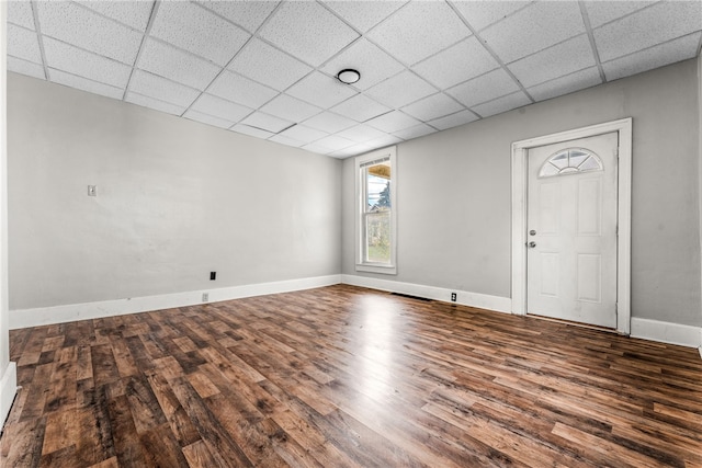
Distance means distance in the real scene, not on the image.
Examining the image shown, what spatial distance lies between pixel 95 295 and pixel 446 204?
4829 millimetres

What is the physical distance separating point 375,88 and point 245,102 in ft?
5.43

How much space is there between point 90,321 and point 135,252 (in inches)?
35.8

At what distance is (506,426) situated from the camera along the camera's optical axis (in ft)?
5.09

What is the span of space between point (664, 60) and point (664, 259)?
188cm

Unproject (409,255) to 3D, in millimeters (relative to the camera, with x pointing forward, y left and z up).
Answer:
(5141, -1013, -379)

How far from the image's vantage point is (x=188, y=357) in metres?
2.43

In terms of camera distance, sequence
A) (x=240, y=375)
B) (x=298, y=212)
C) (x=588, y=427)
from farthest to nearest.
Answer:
(x=298, y=212) > (x=240, y=375) > (x=588, y=427)

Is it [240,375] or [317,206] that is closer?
[240,375]

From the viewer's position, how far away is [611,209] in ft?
10.6

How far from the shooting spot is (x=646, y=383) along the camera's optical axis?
6.68 feet

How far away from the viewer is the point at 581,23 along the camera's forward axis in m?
2.36

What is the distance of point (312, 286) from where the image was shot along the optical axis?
5773 mm

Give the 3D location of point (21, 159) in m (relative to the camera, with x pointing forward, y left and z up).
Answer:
(3.20, 3.54, 0.80)

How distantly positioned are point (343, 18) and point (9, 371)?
321 cm

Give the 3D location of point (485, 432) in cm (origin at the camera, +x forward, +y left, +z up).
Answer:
(151, -68, -101)

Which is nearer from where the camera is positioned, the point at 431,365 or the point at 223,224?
the point at 431,365

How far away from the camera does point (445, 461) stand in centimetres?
131

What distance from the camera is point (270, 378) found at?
2.07m

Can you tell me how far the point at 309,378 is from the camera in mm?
2074

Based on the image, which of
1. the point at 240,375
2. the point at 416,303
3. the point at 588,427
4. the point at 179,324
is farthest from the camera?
the point at 416,303

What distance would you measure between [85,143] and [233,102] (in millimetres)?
1791

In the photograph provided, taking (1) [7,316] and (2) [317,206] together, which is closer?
(1) [7,316]
